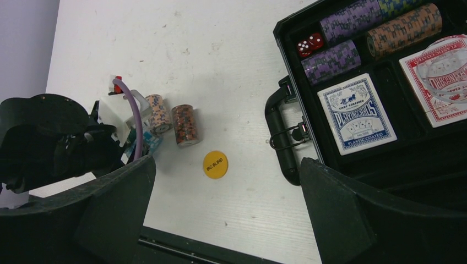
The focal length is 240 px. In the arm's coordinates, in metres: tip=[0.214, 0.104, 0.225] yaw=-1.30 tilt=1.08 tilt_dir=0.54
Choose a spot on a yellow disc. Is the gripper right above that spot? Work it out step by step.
Yellow disc: pixel (215, 163)
Going straight down, the gripper lands at: (299, 164)
Offset right in the image: about -0.142 m
Offset up in the image: about 0.002 m
Image right, in the arm's axes = (cos(yaw), sin(yaw)) = (cos(-1.30), sin(-1.30)) = (0.267, -0.964)
Image up, in the arm's axes = (-sin(yaw), cos(yaw)) = (0.964, 0.267)
Move = offset right * image right + offset up * image up = -0.142 * (0.267, -0.964) + 0.002 * (0.964, 0.267) = (-0.036, 0.137) m
Goal = tip + move = (0.214, 0.104) + (-0.036, 0.137) = (0.178, 0.241) m
Length of the move = sqrt((-0.036)^2 + 0.137^2) = 0.142 m
Lined up (within 0.02 m)? 0.142 >= 0.02, so no
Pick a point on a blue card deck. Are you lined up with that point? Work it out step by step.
Blue card deck: pixel (360, 126)
Going straight down, the gripper lands at: (299, 164)
Offset right in the image: about 0.082 m
Offset up in the image: about 0.046 m
Image right, in the arm's axes = (cos(yaw), sin(yaw)) = (cos(-1.30), sin(-1.30)) = (0.267, -0.964)
Image up, in the arm's axes = (-sin(yaw), cos(yaw)) = (0.964, 0.267)
Move = offset right * image right + offset up * image up = 0.082 * (0.267, -0.964) + 0.046 * (0.964, 0.267) = (0.066, -0.067) m
Goal = tip + move = (0.214, 0.104) + (0.066, -0.067) = (0.280, 0.037) m
Length of the move = sqrt(0.066^2 + (-0.067)^2) = 0.094 m
Lined up (within 0.02 m)? 0.094 >= 0.02, so no
